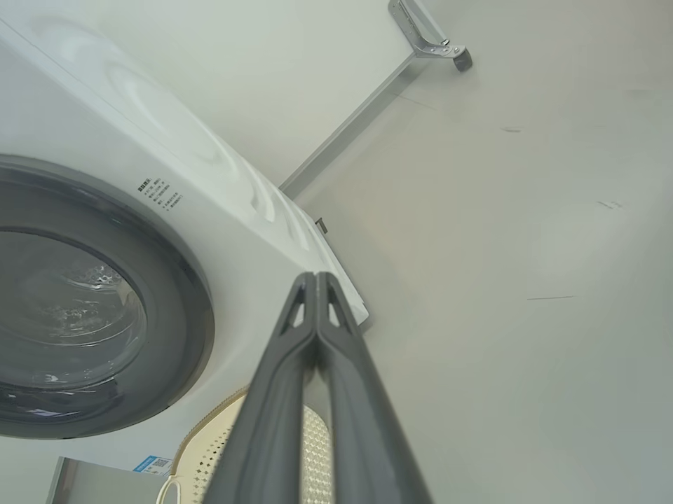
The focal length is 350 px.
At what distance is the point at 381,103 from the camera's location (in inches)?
47.18

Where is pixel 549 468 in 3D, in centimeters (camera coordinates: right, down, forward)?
(23.4, 23.8, 37.4)

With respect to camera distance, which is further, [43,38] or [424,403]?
[424,403]

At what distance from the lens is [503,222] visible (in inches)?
24.21

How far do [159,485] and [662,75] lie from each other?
1.273 m

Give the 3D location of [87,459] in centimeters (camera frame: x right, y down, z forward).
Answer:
(-47.7, 39.9, 57.8)

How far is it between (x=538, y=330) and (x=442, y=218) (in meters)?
0.303

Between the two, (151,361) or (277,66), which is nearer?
(151,361)

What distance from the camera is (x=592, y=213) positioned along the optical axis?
20.71 inches

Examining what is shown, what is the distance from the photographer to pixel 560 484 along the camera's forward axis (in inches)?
14.14

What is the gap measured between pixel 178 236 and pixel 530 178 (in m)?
0.584

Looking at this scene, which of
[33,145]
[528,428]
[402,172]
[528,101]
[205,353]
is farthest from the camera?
[402,172]

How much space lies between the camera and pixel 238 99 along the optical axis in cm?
96.3

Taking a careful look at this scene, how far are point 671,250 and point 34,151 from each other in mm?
741

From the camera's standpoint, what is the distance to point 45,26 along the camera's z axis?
1.334ft

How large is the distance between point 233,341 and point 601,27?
92.6 cm

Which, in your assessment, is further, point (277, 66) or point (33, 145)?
point (277, 66)

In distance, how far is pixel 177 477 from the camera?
54.6 centimetres

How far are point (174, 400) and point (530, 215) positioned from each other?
0.654 m

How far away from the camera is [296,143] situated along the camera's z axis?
1077 mm

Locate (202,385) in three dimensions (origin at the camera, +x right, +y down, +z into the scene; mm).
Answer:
(-238, 238, 577)

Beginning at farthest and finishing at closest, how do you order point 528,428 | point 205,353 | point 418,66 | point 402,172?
1. point 418,66
2. point 402,172
3. point 205,353
4. point 528,428

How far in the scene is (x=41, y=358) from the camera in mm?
499
